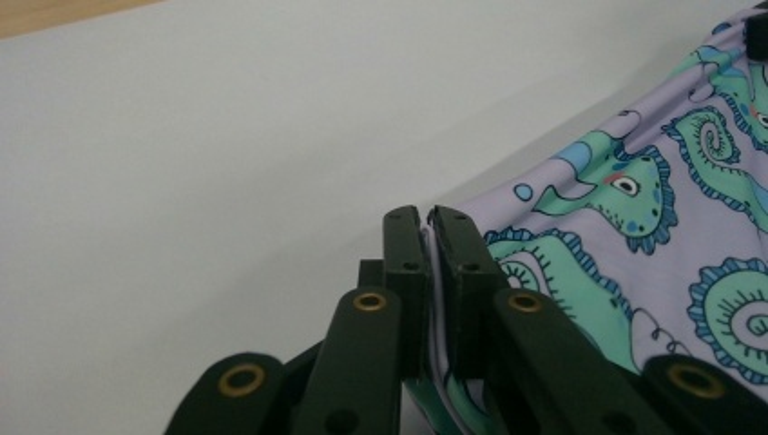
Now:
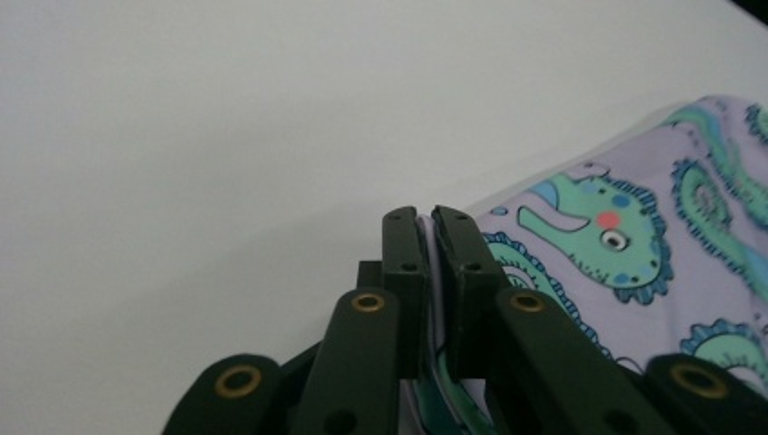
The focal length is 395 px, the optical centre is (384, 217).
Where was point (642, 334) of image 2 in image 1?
[633, 285]
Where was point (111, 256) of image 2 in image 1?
[134, 283]
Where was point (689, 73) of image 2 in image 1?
[675, 20]
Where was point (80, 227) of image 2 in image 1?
[107, 262]
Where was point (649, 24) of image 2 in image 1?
out of view
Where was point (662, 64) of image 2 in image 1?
[645, 17]
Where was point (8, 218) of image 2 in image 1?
[49, 263]
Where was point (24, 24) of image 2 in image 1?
[44, 99]
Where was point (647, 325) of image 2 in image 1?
[638, 275]
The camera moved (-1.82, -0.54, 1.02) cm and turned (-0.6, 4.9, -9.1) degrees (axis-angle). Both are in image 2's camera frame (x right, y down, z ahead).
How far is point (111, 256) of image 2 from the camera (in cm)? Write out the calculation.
In image 1: (134, 283)
Lens distortion: small
Corrected for the turn = (134, 283) rotated by (0.6, -4.9, 9.1) degrees = (77, 237)
Shift in x = 77 − 111 = -34 px
Pixels from centre = 77 − 384 = -307 px
Depth = (focal length × move right − pixels from centre × move ahead) / shift = (395 × (-1.82) − (-307) × 1.02) / (-34) = (-718.9 − (-313.14)) / (-34) = -405.76 / (-34) = 11.9 cm
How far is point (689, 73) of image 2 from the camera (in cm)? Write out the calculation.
In image 1: (675, 20)
Lens distortion: small
Corrected for the turn = (675, 20) rotated by (0.6, -4.9, 9.1) degrees = (653, 70)
Shift in x = 653 − 689 = -36 px
Pixels from centre = 653 − 384 = 269 px
Depth = (focal length × move right − pixels from centre × move ahead) / shift = (395 × (-1.82) − 269 × 1.02) / (-36) = (-718.9 − 274.38) / (-36) = -993.28 / (-36) = 27.6 cm
